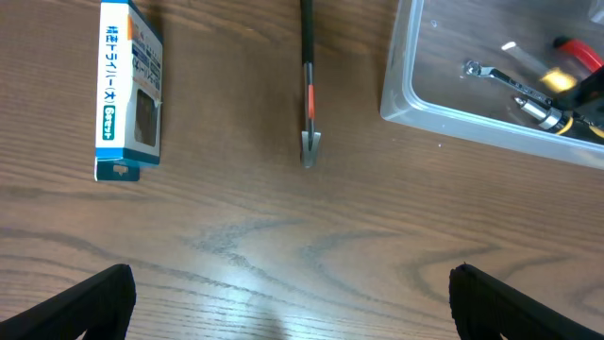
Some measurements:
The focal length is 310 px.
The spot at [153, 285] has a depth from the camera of 303 mm.
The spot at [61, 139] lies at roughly 303 mm from the camera.
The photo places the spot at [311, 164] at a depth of 312 mm.
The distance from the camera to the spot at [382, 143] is 331 mm.
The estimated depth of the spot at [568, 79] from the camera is 350 mm.
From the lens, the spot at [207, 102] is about 318 mm away.
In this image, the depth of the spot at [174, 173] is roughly 311 mm.
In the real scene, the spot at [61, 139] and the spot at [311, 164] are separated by 251 mm, point to point.
